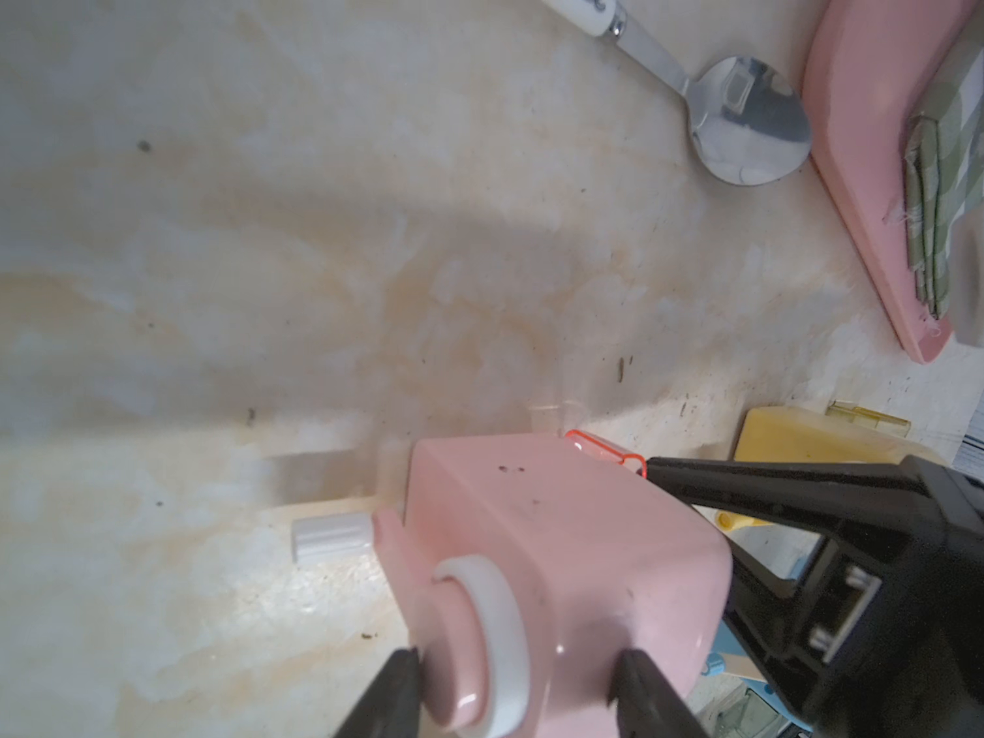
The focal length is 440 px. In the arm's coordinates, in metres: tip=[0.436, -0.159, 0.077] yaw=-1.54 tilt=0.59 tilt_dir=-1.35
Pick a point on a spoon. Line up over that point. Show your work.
Spoon: pixel (745, 123)
Where the gripper would land: (498, 651)
Error right in the image ≈ 0.133 m
Error up in the image ≈ 0.112 m
Image right, in the arm's axes = (cos(yaw), sin(yaw)) = (cos(-1.54), sin(-1.54)) = (0.031, -1.000)
Image up, in the arm's axes = (-sin(yaw), cos(yaw)) = (1.000, 0.031)
Move = error right · image right + error up · image up = 0.133 · (0.031, -1.000) + 0.112 · (1.000, 0.031) = (0.116, -0.130) m
New position = tip + move = (0.436, -0.159) + (0.116, -0.130) = (0.552, -0.289) m
Distance to move = √(0.116² + (-0.130)²) = 0.174 m
Already lined up (within 0.02 m)? 0.174 ≥ 0.02, so no
